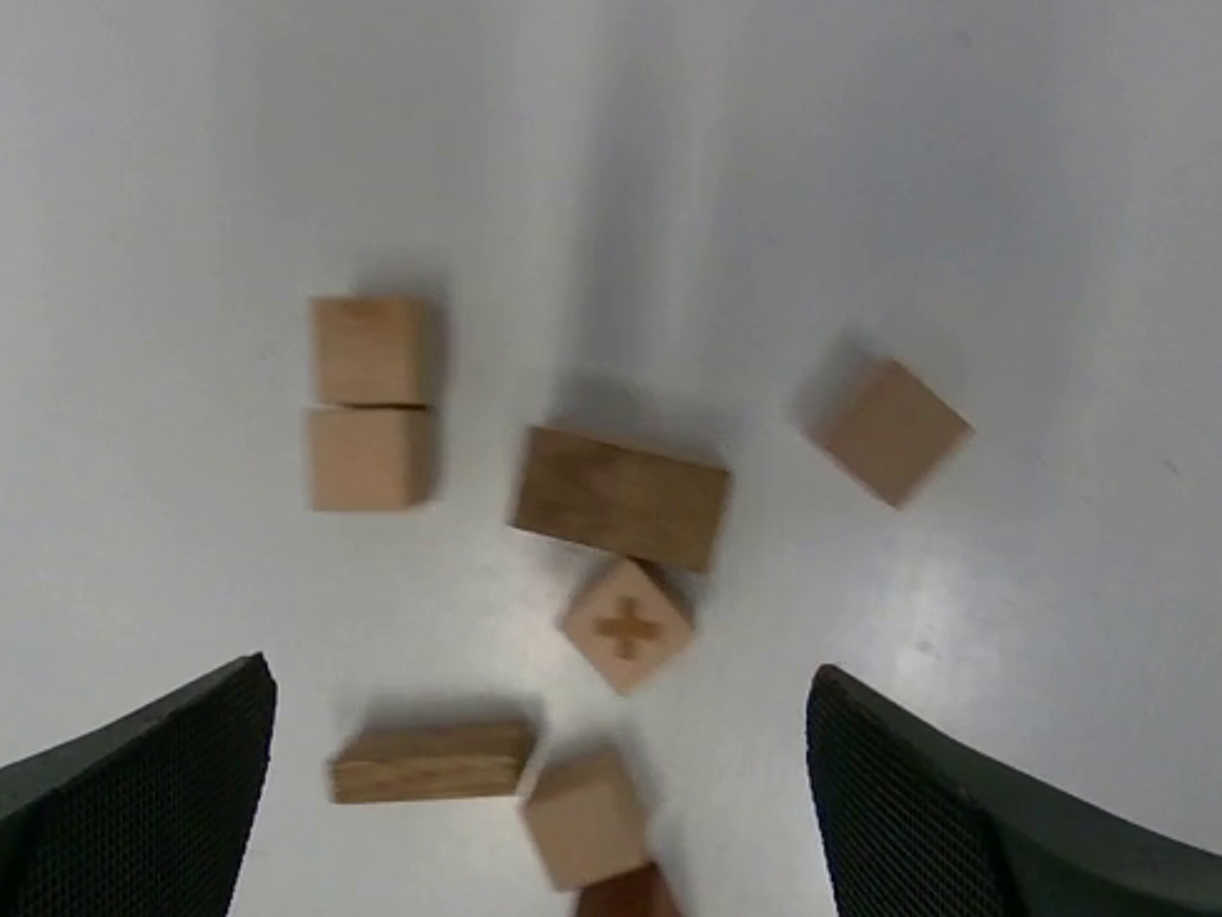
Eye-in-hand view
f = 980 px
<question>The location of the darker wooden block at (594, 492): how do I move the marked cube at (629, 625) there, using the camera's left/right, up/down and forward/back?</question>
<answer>1.0 cm to the left, 3.8 cm up, 0.5 cm back</answer>
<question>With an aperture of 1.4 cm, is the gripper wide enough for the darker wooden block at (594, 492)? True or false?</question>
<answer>false</answer>
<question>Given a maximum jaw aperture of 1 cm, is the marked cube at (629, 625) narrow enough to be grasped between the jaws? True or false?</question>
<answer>false</answer>
